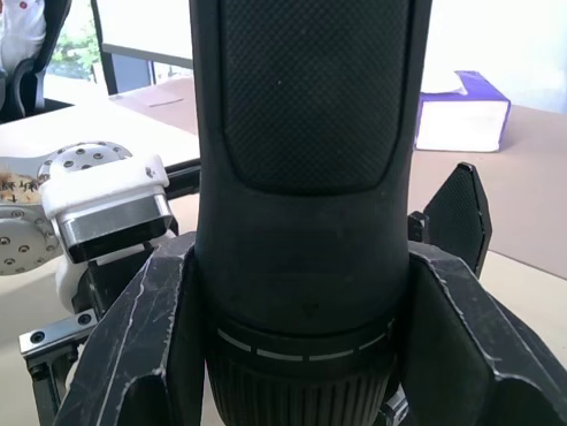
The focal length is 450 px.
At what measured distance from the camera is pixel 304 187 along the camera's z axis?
0.065 m

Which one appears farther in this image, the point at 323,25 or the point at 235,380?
the point at 235,380

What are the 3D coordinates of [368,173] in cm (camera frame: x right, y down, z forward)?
(1.2, -0.6, 6.5)

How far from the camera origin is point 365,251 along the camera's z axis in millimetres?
70

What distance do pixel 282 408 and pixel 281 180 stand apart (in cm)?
4.3

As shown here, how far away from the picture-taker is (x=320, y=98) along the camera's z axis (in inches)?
2.37

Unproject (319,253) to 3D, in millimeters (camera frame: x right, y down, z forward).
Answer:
(5, 6, 69)

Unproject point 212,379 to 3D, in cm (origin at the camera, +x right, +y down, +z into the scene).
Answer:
(-1.5, 3.4, 9.2)

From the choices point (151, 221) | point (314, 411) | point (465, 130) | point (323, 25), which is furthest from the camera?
point (465, 130)

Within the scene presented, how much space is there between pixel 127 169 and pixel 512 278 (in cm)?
25.7

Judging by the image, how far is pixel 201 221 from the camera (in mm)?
74

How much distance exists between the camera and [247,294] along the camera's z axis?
7.3 cm

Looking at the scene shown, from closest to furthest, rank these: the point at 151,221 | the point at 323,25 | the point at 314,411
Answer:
the point at 323,25
the point at 314,411
the point at 151,221

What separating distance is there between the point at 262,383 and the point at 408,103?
0.053 meters

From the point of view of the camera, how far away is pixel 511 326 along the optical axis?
6.6 centimetres

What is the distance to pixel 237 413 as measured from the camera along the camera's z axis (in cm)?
8.8

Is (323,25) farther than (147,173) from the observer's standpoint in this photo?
No

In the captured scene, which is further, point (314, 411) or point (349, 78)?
point (314, 411)

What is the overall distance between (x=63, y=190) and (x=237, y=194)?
0.158 meters

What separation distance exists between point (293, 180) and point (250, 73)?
0.052 feet

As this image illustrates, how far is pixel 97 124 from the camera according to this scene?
60.2cm

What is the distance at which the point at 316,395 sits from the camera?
0.261 ft
